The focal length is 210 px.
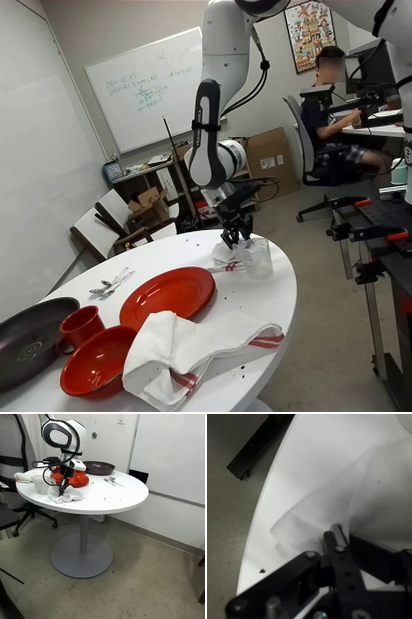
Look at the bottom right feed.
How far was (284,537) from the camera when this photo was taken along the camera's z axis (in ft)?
0.57

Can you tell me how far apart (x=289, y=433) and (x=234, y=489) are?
83.4 cm

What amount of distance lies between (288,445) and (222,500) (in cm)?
86.3

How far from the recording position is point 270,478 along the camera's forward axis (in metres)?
0.18

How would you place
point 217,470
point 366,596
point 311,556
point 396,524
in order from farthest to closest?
point 217,470 > point 396,524 > point 311,556 > point 366,596

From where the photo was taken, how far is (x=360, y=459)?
6.38 inches

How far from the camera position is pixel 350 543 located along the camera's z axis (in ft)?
0.48

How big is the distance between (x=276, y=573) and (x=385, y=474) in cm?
10.5

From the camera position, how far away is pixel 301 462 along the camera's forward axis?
17.5cm

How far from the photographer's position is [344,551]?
119 mm

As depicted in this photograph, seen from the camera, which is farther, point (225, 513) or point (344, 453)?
point (225, 513)

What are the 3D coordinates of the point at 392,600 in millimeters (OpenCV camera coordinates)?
(35, 35, 89)

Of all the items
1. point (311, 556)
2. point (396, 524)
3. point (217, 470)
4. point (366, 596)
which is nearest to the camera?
point (366, 596)

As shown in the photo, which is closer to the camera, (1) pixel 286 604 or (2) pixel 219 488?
(1) pixel 286 604

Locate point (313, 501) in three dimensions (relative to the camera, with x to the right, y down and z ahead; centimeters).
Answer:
(0.3, -1.2, 16.7)

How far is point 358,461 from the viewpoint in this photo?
0.532 feet

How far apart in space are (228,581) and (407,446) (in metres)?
1.01

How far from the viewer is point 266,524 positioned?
18.2 centimetres

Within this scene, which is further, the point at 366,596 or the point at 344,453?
the point at 344,453

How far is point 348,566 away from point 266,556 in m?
0.10

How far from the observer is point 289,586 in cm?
9.8

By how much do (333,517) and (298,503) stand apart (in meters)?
0.03

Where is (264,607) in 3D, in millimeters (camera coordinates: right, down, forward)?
(-19, 37, 86)
